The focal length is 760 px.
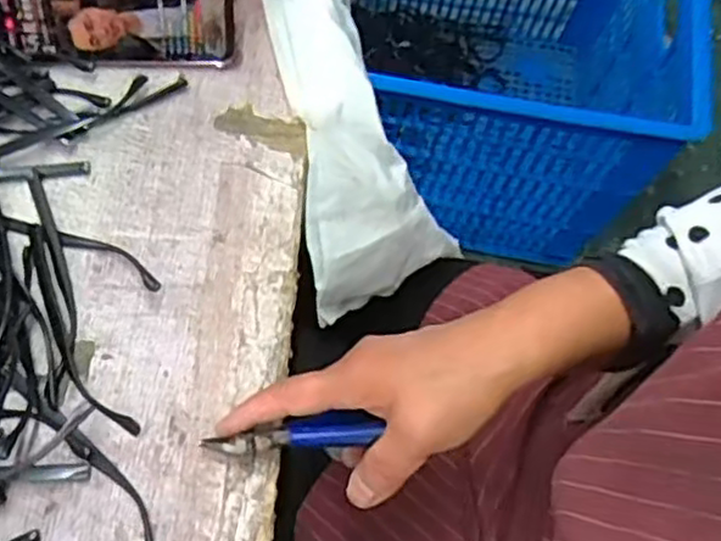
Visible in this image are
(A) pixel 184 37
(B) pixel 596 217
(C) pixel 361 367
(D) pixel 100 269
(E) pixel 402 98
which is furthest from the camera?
(B) pixel 596 217

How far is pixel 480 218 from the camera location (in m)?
1.201

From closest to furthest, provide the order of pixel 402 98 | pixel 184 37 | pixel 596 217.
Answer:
pixel 184 37
pixel 402 98
pixel 596 217

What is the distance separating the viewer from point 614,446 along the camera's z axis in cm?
32.1

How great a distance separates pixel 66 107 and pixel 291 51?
0.156m

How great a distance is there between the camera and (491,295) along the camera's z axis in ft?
1.947

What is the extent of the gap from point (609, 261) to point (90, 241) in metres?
0.278

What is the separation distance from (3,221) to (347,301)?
230 mm

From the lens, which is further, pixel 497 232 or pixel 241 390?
pixel 497 232

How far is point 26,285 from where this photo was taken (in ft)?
1.345

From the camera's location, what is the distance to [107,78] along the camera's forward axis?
48.2cm

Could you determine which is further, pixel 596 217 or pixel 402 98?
pixel 596 217

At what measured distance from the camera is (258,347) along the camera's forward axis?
0.425 m

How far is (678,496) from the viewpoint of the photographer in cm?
28.7

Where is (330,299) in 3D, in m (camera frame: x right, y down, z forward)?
(-0.021, 0.018, 0.506)

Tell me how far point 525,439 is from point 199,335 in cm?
20.6

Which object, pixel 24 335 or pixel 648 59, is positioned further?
pixel 648 59

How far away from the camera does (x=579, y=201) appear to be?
1115mm

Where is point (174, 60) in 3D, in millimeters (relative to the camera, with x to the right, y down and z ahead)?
(-124, -141, 488)

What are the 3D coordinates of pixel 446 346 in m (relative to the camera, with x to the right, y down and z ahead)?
(0.038, 0.035, 0.376)

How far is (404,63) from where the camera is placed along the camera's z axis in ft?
4.660

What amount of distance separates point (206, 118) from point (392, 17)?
1043 millimetres

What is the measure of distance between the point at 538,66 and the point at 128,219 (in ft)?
3.766
